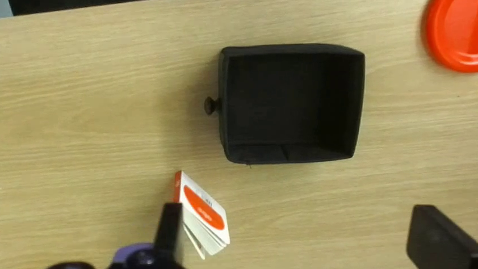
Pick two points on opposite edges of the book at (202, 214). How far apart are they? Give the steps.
True size ≈ 12.2 cm
Opposite edges: (185, 172), (218, 252)
Apparent size = √((218 - 185)² + (252 - 172)²) = 87 px
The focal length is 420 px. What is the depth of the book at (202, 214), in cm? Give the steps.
Distance = focal length × true size / apparent size = 420 × 12.2 / 87 = 58.9 cm
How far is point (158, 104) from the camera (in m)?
0.556
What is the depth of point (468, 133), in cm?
59.5
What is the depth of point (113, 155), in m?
0.580
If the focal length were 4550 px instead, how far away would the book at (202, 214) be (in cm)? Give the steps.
Distance = focal length × true size / apparent size = 4550 × 12.2 / 87 = 638.0 cm
